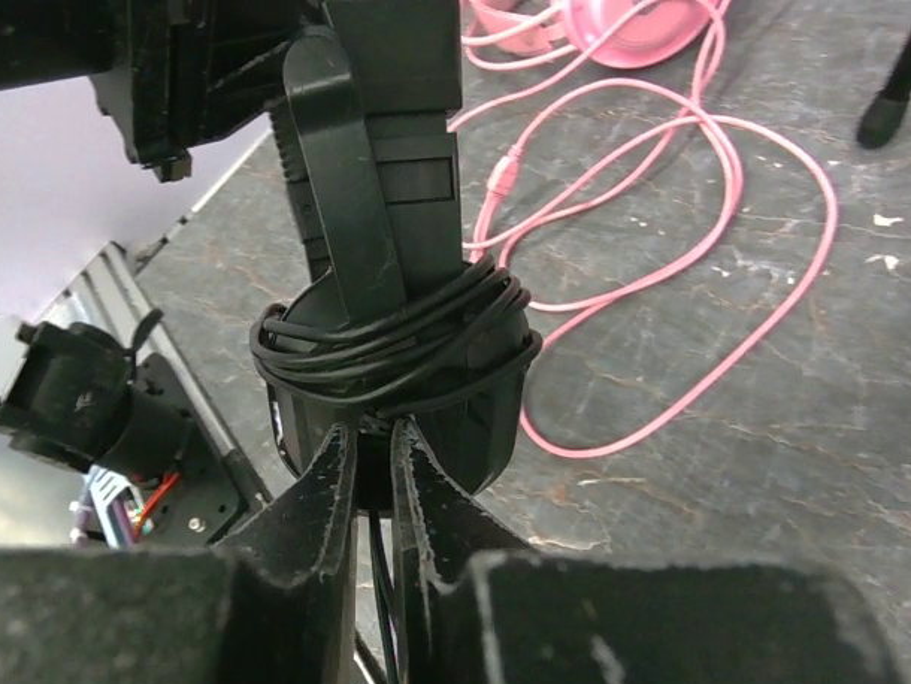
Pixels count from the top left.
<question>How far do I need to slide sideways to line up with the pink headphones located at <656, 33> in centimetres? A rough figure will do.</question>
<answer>18 to the right</answer>
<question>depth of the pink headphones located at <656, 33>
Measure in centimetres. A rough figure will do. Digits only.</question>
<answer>41</answer>
